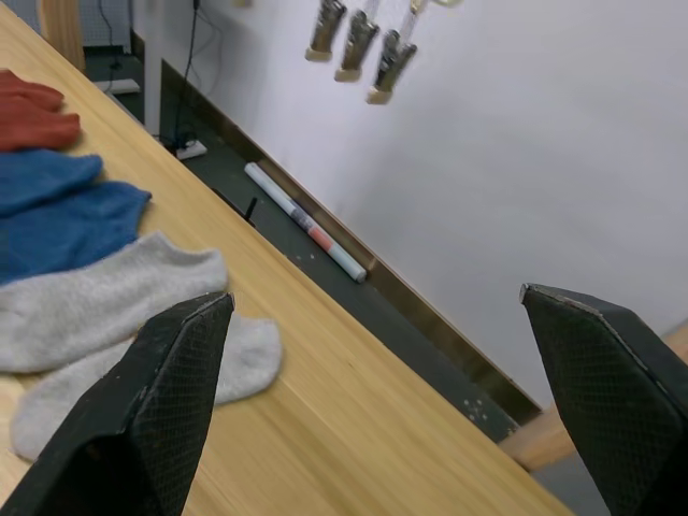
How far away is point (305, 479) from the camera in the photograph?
11.58 inches

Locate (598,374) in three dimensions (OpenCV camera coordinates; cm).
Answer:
(4.6, 2.2, 7.4)

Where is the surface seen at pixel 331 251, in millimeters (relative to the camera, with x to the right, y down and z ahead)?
(-38, -9, 1367)

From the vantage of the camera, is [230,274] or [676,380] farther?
[230,274]

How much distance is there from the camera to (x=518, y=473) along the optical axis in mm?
348

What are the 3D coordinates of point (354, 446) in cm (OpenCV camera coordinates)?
(0.8, 14.8, 31.9)

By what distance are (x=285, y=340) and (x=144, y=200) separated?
0.666 ft

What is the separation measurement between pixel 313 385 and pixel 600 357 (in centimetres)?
29.4

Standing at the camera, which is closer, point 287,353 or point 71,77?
point 287,353

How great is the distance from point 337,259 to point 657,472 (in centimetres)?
131.5

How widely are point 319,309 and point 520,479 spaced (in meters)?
0.225

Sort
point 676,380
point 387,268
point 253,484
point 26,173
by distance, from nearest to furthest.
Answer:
point 676,380, point 253,484, point 26,173, point 387,268

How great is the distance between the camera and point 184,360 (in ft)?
0.243

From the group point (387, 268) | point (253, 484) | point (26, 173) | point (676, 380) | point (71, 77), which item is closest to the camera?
point (676, 380)

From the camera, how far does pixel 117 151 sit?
47.6 centimetres

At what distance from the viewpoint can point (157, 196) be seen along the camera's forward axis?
17.62 inches

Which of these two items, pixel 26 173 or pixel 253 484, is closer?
pixel 253 484

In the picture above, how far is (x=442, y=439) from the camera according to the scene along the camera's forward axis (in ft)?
1.137

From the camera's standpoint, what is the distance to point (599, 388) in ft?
0.243

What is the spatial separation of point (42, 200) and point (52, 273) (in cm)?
8.9

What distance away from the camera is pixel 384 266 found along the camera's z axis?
1.321 meters

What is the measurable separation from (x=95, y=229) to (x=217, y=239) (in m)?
0.110

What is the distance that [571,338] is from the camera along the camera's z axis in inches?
3.29
